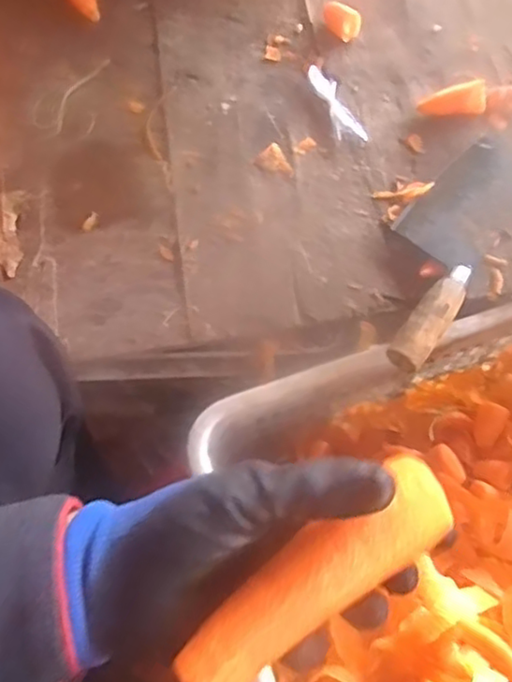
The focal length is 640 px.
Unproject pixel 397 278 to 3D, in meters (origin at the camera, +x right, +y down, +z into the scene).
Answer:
(0.122, -0.054, 0.550)

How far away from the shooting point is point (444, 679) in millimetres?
459

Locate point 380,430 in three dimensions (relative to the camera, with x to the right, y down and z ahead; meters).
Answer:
(0.128, 0.092, 0.659)

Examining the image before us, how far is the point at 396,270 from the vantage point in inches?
21.72

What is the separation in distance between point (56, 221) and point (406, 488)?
0.43m

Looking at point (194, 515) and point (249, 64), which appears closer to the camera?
point (194, 515)

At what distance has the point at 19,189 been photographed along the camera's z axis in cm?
60.5

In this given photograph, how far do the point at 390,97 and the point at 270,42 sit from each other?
136 mm

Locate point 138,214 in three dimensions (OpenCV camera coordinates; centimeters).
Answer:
(-10.8, -11.8, 59.5)

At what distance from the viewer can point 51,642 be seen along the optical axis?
27.3cm

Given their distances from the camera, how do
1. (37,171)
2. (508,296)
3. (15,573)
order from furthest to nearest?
1. (37,171)
2. (508,296)
3. (15,573)

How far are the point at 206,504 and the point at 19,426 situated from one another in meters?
0.20

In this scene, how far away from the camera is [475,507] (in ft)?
1.81

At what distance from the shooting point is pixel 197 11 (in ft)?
2.15

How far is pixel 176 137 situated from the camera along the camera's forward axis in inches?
24.28

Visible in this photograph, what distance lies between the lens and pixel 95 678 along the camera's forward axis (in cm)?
72.1

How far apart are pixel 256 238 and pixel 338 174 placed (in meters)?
0.10

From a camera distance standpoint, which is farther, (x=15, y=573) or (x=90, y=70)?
(x=90, y=70)

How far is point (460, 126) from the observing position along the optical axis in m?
0.60

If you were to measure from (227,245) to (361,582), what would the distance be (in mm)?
362

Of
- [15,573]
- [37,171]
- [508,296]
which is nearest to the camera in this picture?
[15,573]

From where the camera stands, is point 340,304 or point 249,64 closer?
point 340,304

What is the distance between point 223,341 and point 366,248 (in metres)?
0.15
